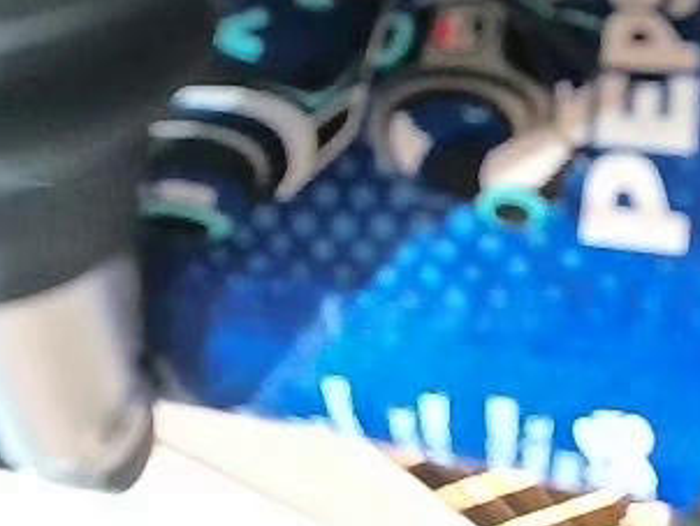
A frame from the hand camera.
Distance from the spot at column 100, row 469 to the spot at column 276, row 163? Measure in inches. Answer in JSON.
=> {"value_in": 1.9}
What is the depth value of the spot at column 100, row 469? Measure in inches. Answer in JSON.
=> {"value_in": 3.9}
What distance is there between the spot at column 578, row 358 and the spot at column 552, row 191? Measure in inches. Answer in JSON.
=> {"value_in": 0.7}
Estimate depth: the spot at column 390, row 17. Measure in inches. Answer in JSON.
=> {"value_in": 3.5}
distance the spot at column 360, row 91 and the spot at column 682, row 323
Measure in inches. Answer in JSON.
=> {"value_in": 1.8}
